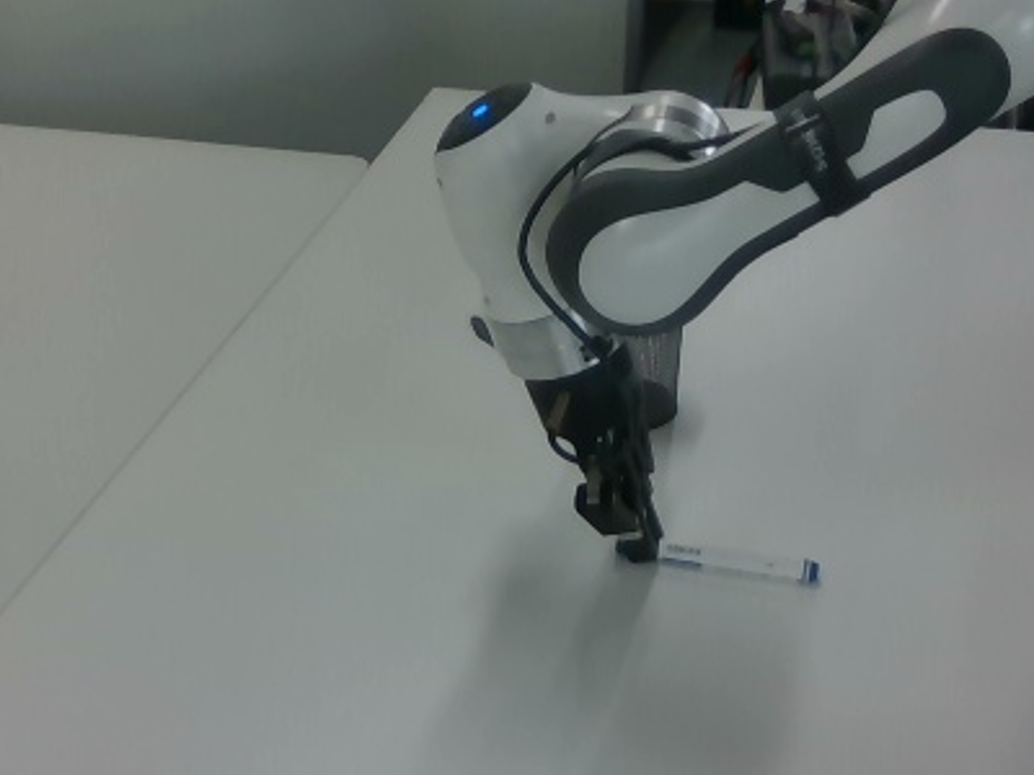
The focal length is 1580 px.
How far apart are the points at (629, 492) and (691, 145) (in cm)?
27.2
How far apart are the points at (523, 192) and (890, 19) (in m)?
0.231
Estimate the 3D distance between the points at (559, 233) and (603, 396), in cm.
17.6
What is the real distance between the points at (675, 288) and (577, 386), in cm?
16.9
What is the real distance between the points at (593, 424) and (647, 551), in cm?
12.9
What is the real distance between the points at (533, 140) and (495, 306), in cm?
11.6
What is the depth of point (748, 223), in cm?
86.8
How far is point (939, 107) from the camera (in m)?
0.825
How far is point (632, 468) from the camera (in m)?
1.104
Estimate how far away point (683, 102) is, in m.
0.967
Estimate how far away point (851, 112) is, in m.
0.831
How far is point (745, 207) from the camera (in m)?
0.863
